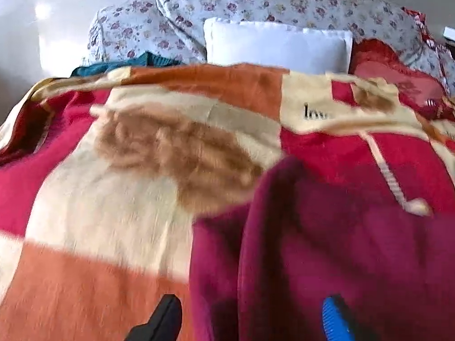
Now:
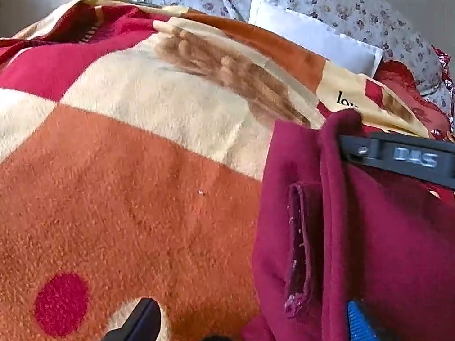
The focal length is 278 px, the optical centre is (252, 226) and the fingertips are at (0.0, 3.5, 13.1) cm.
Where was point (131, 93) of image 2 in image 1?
[72, 220]
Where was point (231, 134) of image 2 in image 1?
[161, 240]
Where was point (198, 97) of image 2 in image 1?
[128, 206]
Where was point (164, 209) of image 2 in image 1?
[122, 325]
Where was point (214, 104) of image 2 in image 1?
[142, 209]
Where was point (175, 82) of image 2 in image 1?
[105, 195]
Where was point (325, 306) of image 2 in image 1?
out of view
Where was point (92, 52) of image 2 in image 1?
[40, 171]
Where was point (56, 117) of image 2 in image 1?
[26, 254]
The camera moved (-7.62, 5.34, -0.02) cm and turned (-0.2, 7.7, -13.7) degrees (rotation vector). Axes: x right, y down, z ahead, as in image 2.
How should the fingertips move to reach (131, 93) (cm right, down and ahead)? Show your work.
In image 1: (72, 220)
Lens distortion: too large to triangulate
Estimated depth ≈ 17.2 cm
Right of the camera ≈ -8.9 cm
Down from the camera ≈ -9.7 cm
From the fingertips = (right, down, depth) - fingertips = (-8.9, -9.7, 17.2) - (0.0, 3.5, 13.1) = (-8.9, -13.2, 4.1) cm
Would the fingertips close on that exact spot? no
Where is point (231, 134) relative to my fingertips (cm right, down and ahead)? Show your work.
In image 1: (161, 240)
Lens distortion: small
Corrected for the turn = (161, 240) rotated by (0.2, -7.7, 13.7) degrees = (117, 212)
Shift in x = 117 - 231 = -114 px
Pixels from centre = 117 - 252 = -135 px
Depth = (focal length · move right - pixels from centre · move ahead) / shift = (278 · (-7.62) - (-135) · (-0.02)) / (-114) = (-2118.36 - 2.7) / (-114) = -2121.06 / (-114) = 18.6 cm
Right of the camera ≈ -1.5 cm
Down from the camera ≈ -6.5 cm
From the fingertips = (right, down, depth) - fingertips = (-1.5, -6.5, 18.6) - (0.0, 3.5, 13.1) = (-1.5, -10.0, 5.5) cm
Would the fingertips close on that exact spot? no
